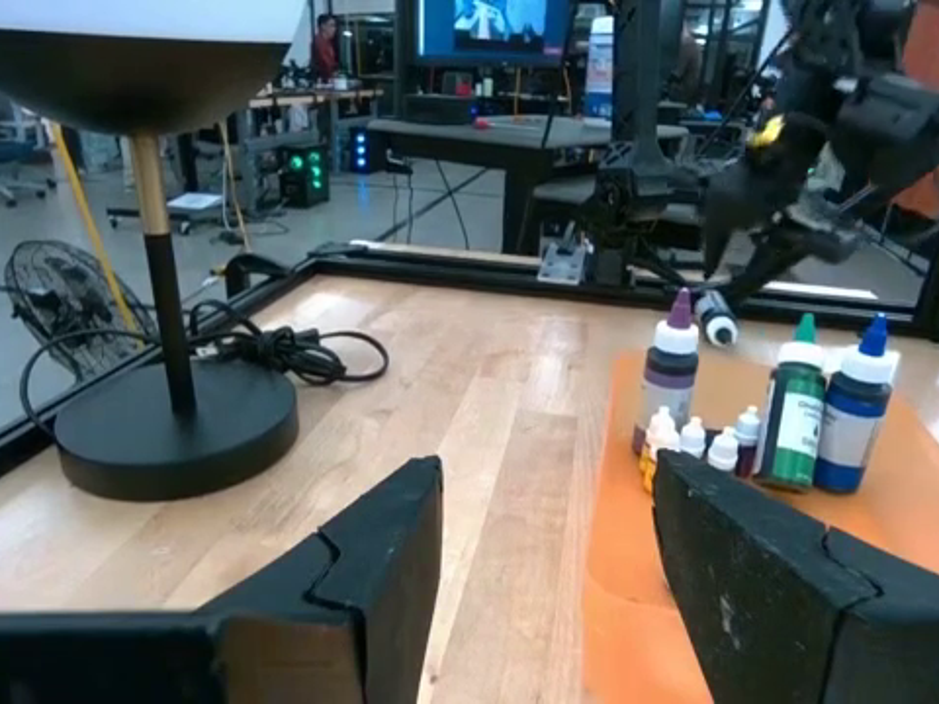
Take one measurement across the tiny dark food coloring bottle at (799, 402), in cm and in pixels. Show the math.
True size ~ 3.1 cm
Edge pixels: (770, 398), (822, 405)
Size in the image = sqrt((822 - 770)**2 + (405 - 398)**2) = 52 px
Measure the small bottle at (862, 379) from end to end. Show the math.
True size ~ 11.6 cm
Edge pixels: (829, 489), (882, 315)
Size in the image = sqrt((882 - 829)**2 + (489 - 315)**2) = 182 px
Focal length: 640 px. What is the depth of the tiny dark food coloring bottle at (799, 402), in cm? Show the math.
Distance from the camera = focal length * true size / size in the image = 640 * 3.1 / 52 = 38.2 cm
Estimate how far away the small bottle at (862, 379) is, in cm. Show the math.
Distance from the camera = focal length * true size / size in the image = 640 * 11.6 / 182 = 40.8 cm
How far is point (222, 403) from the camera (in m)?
0.44
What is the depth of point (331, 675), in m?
0.05
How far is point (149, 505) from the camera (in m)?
0.38
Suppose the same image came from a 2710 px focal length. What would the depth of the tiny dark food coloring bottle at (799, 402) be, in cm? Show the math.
Distance from the camera = focal length * true size / size in the image = 2710 * 3.1 / 52 = 161.6 cm
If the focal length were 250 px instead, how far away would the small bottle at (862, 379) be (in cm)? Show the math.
Distance from the camera = focal length * true size / size in the image = 250 * 11.6 / 182 = 15.9 cm
